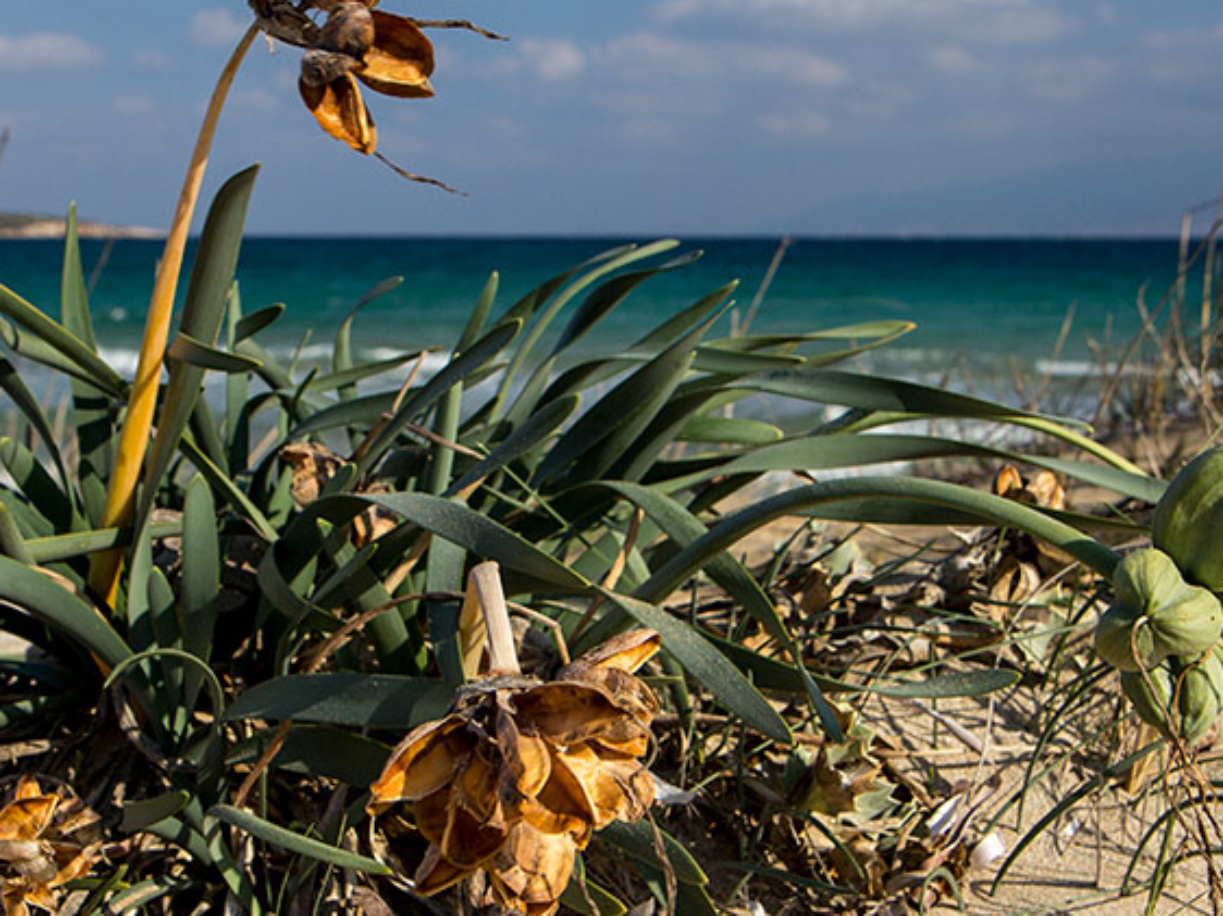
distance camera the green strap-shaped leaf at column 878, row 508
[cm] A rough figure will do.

50

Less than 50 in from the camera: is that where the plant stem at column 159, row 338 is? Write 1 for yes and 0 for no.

1

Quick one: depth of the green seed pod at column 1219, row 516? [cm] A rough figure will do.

42

